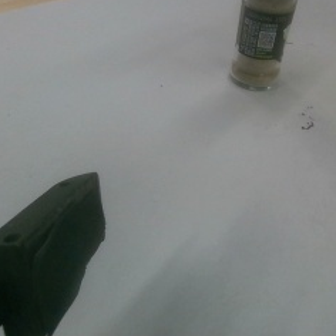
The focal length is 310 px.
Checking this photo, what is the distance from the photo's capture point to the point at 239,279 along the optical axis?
138mm

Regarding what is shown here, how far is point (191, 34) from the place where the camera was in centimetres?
30.3

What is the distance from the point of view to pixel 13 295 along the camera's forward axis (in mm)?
64

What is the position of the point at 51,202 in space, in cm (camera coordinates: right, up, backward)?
(-2.8, -0.8, -7.8)

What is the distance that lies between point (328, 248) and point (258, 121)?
10.0 cm

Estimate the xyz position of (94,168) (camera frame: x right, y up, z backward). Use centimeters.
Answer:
(-4.2, 0.0, -18.6)

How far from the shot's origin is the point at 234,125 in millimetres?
210

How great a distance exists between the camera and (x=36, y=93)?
23.6 centimetres

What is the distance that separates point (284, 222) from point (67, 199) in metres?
0.118

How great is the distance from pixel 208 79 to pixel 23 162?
0.487ft

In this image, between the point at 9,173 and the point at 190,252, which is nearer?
the point at 190,252

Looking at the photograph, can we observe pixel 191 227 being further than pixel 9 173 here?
No

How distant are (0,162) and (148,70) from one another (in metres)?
0.131

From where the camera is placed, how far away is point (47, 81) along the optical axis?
9.64 inches

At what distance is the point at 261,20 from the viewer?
19.8 cm

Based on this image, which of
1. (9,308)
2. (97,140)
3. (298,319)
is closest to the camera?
(9,308)

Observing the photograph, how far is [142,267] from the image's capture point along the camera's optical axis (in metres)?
0.145
